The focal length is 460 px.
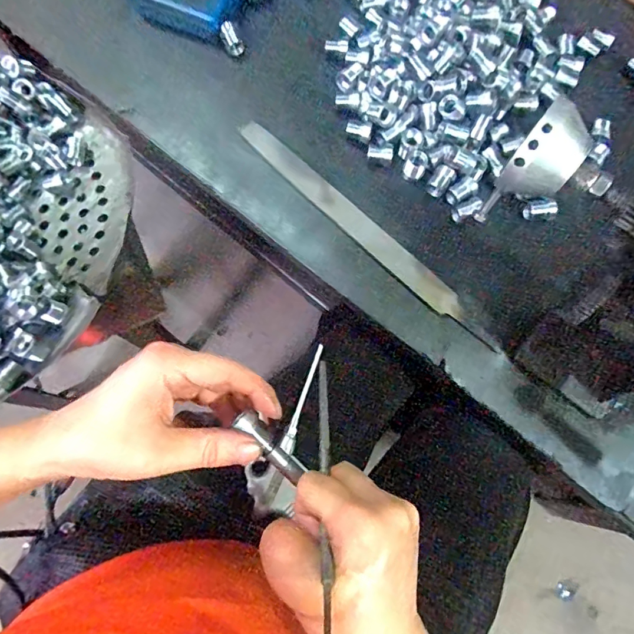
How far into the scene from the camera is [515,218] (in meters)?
0.412

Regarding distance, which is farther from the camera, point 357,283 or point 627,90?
point 627,90

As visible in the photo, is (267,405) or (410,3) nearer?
(267,405)

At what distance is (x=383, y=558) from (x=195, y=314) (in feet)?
2.678

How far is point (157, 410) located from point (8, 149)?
1.252 feet

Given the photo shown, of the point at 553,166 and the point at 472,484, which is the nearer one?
the point at 553,166

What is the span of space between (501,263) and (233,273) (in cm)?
67.7

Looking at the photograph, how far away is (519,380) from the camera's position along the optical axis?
387mm

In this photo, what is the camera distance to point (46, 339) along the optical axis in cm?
40.9

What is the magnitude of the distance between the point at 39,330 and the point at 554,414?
17.70 inches

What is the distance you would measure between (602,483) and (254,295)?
2.437 ft

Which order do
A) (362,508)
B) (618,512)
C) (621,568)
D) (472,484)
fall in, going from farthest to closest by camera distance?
(621,568), (472,484), (618,512), (362,508)

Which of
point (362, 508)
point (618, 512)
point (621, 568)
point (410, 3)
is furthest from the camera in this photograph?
point (621, 568)

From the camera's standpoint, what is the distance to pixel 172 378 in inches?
9.63

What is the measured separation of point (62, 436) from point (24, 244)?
0.280 metres

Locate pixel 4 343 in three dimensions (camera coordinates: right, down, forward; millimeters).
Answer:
(-271, 23, 397)

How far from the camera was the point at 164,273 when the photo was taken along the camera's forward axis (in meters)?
0.948

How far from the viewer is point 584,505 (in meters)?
0.382

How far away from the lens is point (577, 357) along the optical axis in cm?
37.6

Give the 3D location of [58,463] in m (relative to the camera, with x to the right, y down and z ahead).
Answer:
(-0.134, 0.076, 0.236)

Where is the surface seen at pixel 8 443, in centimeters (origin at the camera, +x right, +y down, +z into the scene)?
(-17.0, 7.0, 25.2)

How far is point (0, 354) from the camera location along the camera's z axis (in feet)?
1.299

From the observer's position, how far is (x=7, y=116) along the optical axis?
466 millimetres
